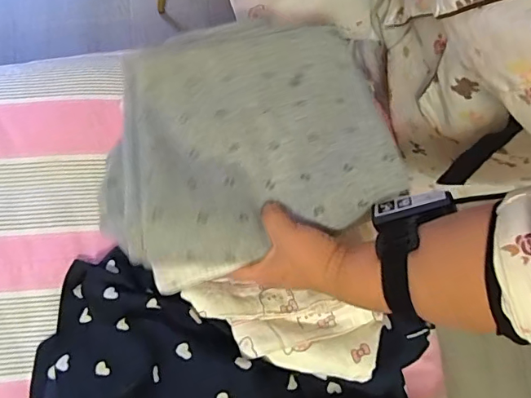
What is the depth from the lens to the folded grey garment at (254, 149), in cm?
46.7
